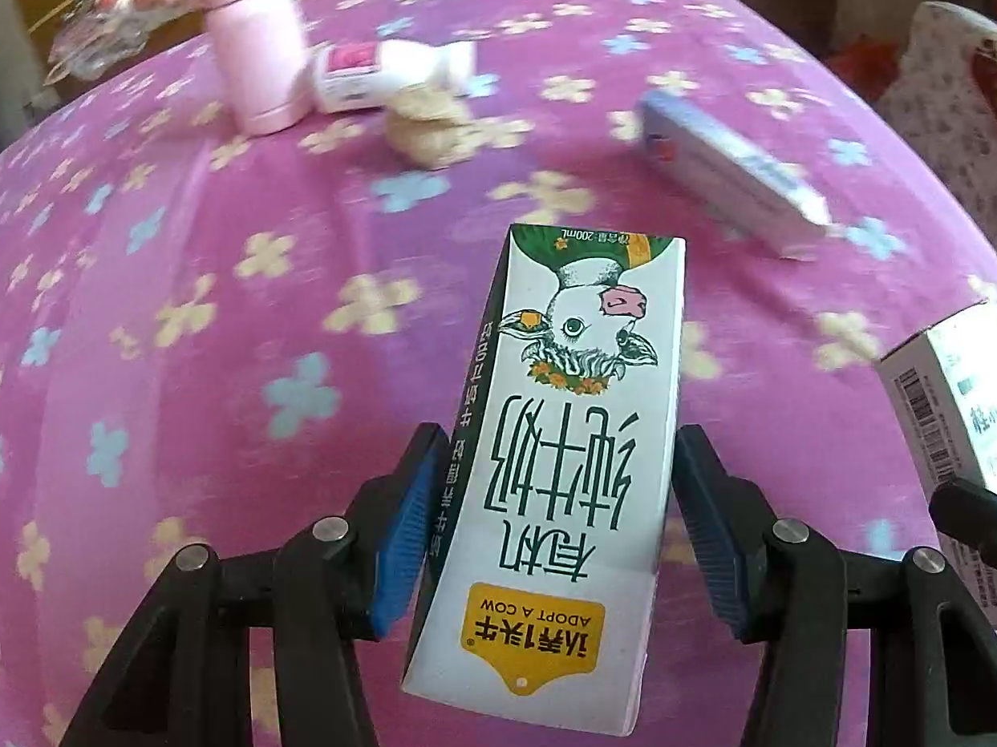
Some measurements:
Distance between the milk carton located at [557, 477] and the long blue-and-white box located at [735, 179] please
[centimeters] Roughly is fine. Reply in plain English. The 3D distance between the milk carton located at [557, 477] and the long blue-and-white box located at [735, 179] comes to 19 cm.
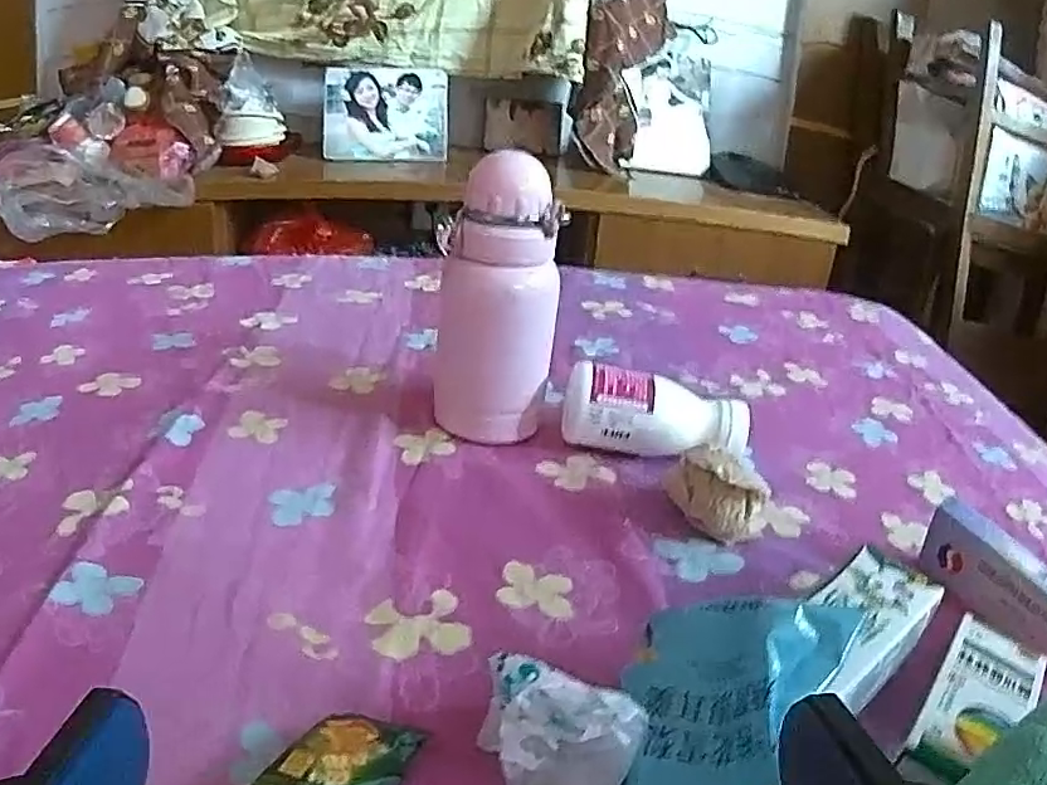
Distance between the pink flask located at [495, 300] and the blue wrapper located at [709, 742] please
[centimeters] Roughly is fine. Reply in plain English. The 3D distance between the pink flask located at [495, 300] and the blue wrapper located at [709, 742] comes to 26 cm.
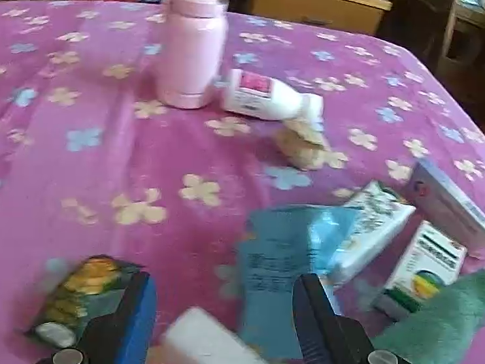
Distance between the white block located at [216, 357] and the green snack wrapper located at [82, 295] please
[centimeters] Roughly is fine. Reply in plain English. The 3D distance between the white block located at [216, 357] and the green snack wrapper located at [82, 295] comes to 10 cm.
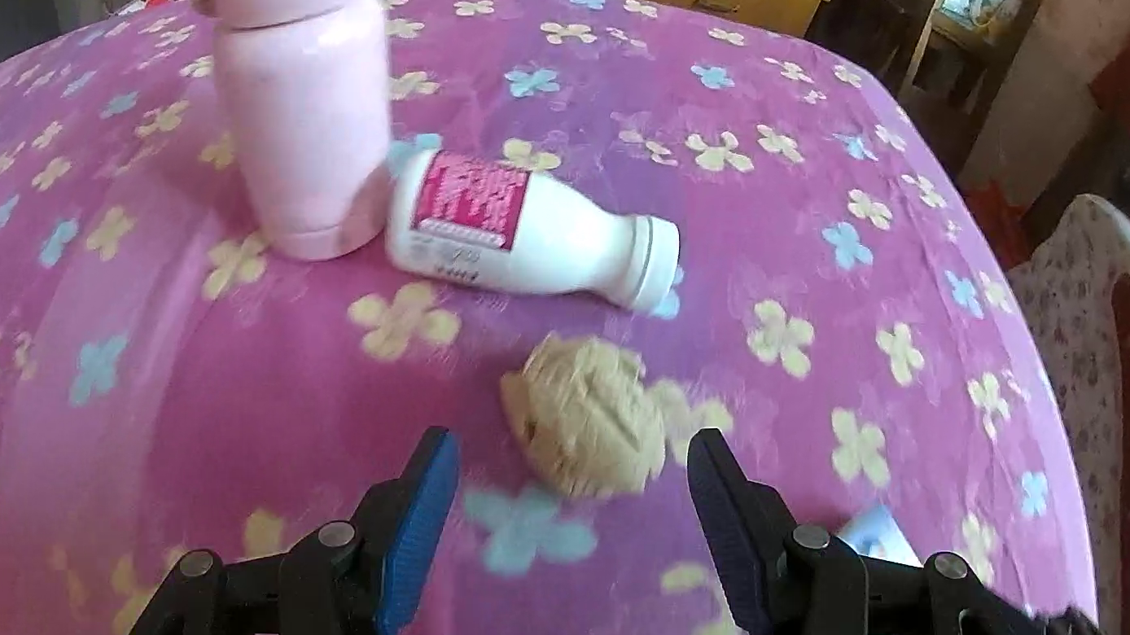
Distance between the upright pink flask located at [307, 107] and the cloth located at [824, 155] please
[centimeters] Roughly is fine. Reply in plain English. The 3D distance between the upright pink flask located at [307, 107] and the cloth located at [824, 155] comes to 34 cm.
